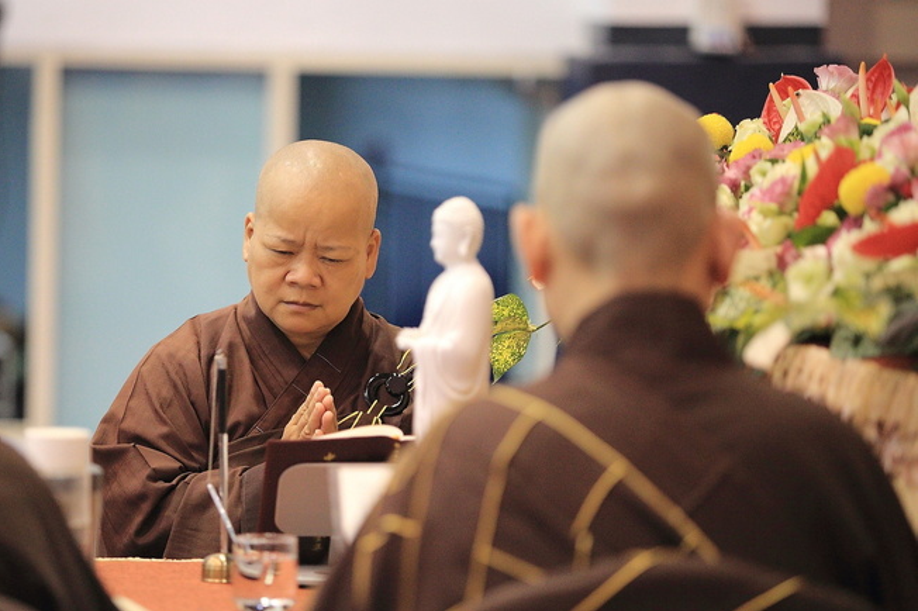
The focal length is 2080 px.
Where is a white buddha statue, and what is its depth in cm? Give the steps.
Position in the image: (454, 318)
Edge pixels: (420, 437), (465, 197)
Span in the image = sqrt((465 - 420)^2 + (437 - 197)^2) = 244 px
Actual span: about 26.0 cm
Distance from the camera = focal length * actual span / span in the image = 2080 * 26.0 / 244 = 221.6 cm
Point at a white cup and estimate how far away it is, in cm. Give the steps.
Position in the image: (69, 477)
Edge pixels: (48, 427), (95, 555)
Span in the image = sqrt((95 - 48)^2 + (555 - 427)^2) = 136 px
Actual span: about 14.4 cm
Distance from the camera = focal length * actual span / span in the image = 2080 * 14.4 / 136 = 220.2 cm
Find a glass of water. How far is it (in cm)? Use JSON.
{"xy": [263, 573], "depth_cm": 224.3}
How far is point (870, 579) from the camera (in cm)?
188.9
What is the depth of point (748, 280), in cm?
233.8
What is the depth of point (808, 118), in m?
2.55
